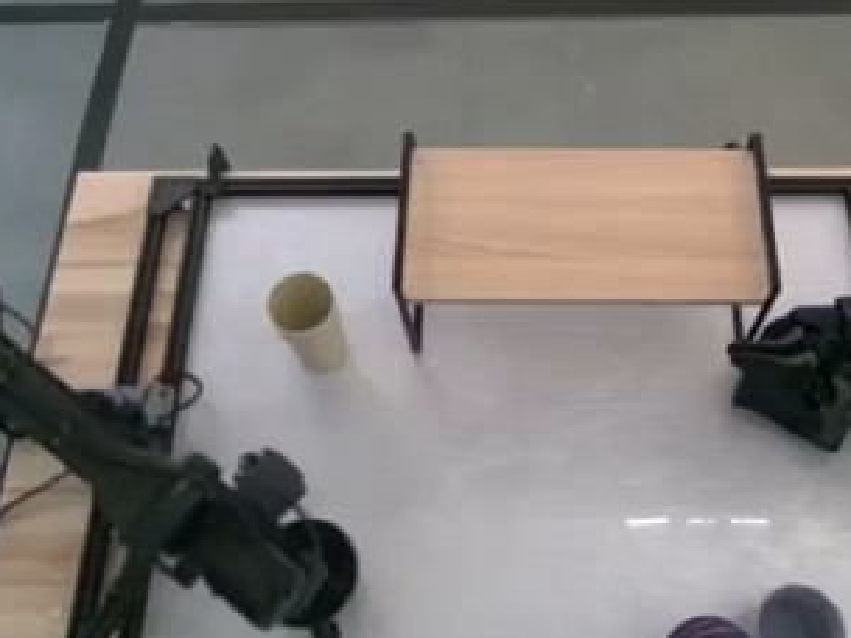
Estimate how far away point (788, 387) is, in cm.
84.1
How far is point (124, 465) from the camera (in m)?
0.674
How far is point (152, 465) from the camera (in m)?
0.679
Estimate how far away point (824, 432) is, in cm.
77.9
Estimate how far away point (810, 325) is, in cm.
89.9
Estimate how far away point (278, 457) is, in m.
0.846
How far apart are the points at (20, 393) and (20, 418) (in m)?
0.018
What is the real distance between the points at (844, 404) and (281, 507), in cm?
51.1
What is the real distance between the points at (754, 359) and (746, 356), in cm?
0.8
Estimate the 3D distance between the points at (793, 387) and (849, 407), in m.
0.076
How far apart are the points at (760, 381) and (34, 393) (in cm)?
61.7
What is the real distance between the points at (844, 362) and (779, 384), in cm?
6.1
